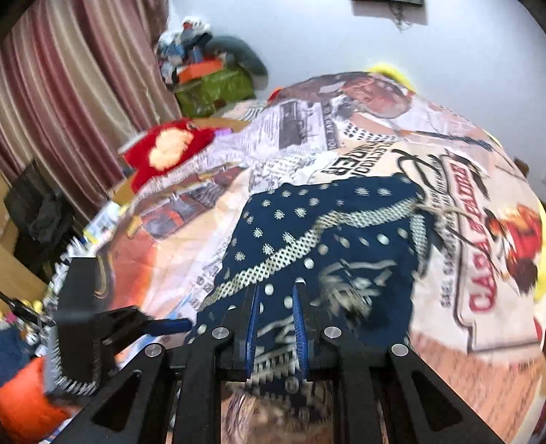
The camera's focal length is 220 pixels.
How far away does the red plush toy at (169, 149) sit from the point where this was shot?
55.6 centimeters
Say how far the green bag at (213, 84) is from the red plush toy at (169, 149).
101.7 centimeters
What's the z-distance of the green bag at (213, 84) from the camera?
126.1 centimeters
